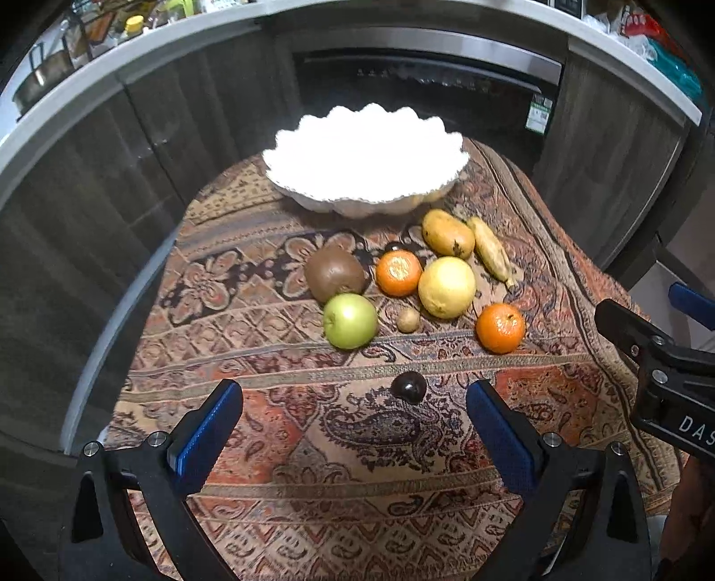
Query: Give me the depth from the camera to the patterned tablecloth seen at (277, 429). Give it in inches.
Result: 8.4 in, roughly.
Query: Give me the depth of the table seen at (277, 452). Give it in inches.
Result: 8.0 in, roughly.
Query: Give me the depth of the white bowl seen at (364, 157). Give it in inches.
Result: 15.9 in, roughly.
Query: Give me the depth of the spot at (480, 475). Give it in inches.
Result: 7.0 in, roughly.
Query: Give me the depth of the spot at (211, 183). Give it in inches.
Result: 16.8 in, roughly.
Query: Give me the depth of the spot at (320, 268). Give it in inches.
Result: 9.8 in, roughly.
